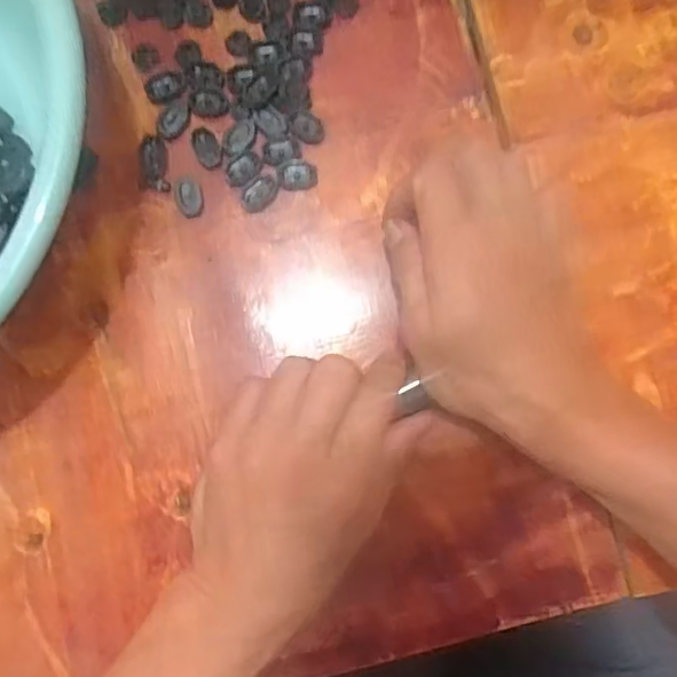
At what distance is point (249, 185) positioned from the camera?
0.354 meters

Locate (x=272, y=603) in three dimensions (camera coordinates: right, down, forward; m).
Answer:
(-0.029, 0.114, 0.284)

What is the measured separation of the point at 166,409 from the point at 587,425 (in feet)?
0.678

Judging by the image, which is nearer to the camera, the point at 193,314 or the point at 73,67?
the point at 73,67

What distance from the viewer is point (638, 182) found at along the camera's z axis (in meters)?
0.364

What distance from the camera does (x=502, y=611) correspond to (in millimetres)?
340

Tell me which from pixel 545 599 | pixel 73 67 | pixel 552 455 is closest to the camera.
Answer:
pixel 73 67

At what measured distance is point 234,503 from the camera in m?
0.285

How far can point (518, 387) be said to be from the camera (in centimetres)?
29.5

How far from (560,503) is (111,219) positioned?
0.283 meters

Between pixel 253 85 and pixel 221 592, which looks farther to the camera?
pixel 253 85

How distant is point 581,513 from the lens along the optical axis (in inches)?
13.72

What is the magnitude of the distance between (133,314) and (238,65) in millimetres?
147

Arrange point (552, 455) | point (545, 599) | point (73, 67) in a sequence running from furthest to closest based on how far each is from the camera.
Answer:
point (545, 599)
point (552, 455)
point (73, 67)

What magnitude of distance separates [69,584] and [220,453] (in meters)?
0.119

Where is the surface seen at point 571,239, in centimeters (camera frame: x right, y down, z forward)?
(12.7, -5.4, 35.9)

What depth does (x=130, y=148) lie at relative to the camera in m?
0.357

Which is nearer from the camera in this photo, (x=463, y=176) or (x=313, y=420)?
(x=313, y=420)

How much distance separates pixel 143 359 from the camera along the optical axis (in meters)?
0.348

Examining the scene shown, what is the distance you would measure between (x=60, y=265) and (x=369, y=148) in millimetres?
178

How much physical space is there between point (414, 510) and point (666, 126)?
25.2 centimetres

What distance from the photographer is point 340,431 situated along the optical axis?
0.921ft

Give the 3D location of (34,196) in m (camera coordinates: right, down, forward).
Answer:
(-0.119, -0.056, 0.258)
